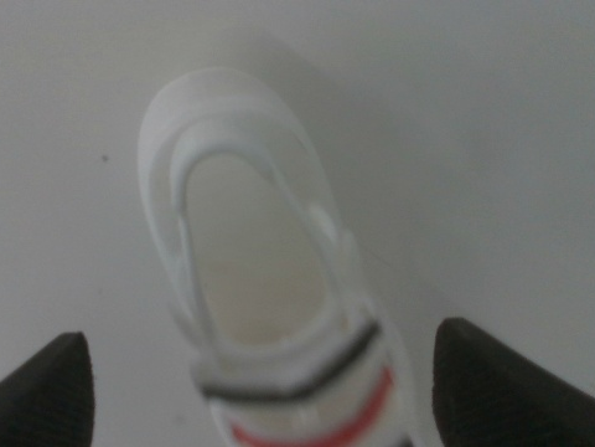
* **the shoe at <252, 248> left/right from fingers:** 5mm to the left
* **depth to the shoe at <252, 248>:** 162mm
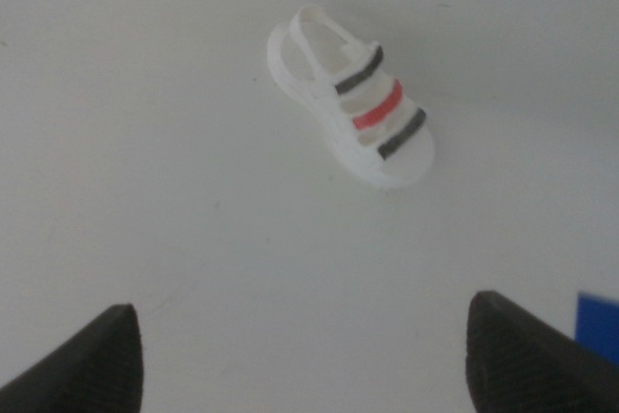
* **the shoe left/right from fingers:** 32mm to the right
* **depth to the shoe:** 311mm
